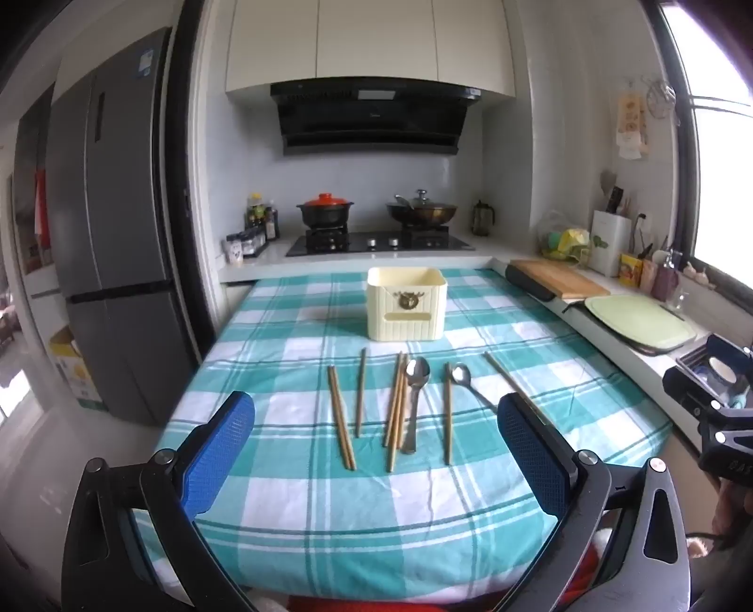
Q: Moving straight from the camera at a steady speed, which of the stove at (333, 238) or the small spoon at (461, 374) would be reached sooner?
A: the small spoon
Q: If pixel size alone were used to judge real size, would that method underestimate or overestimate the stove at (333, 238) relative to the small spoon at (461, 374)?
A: underestimate
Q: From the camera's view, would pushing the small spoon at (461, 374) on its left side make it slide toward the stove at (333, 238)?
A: no
